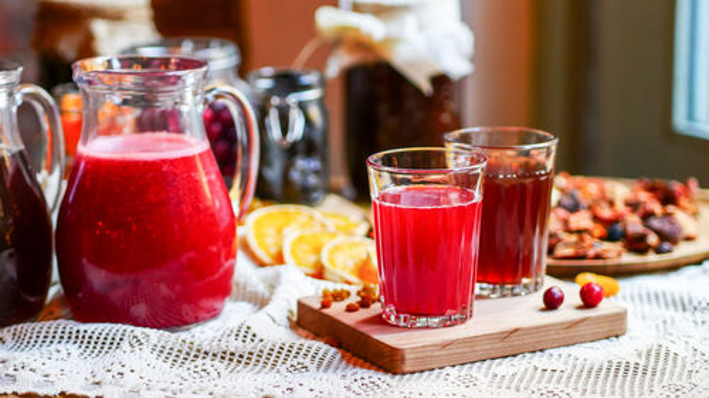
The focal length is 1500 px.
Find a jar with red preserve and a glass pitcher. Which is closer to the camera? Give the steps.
Jar with red preserve: pixel (216, 74), depth ~ 121.0 cm
Glass pitcher: pixel (151, 194), depth ~ 90.2 cm
Depths: 90.2 < 121.0
Closer: glass pitcher
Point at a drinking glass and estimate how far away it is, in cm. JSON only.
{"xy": [427, 232], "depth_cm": 87.7}
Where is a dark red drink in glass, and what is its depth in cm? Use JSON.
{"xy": [512, 206], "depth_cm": 93.8}
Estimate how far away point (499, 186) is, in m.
0.936
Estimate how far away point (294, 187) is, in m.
1.216
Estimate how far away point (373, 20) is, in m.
1.195
